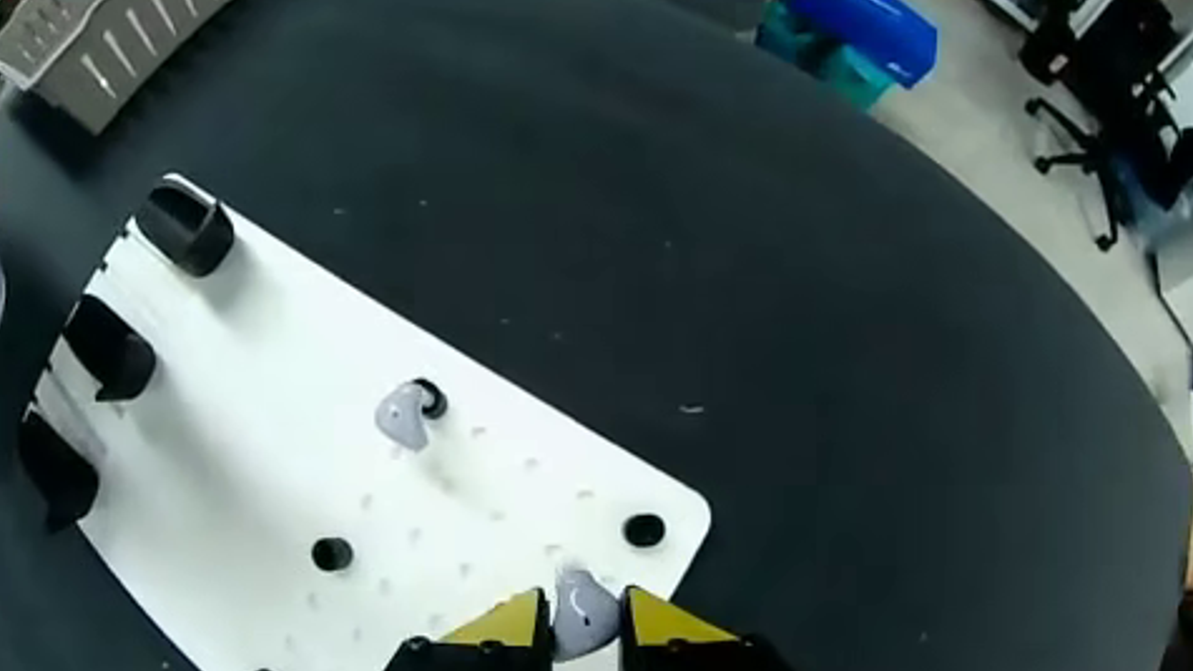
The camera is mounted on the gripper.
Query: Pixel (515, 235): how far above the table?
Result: Its height is 0.0 in.
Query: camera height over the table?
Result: The camera is at 7.0 in.
